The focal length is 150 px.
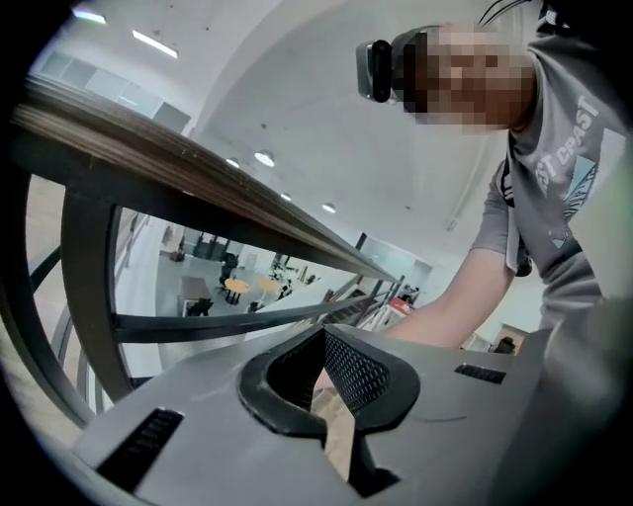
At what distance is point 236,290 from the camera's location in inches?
198.38
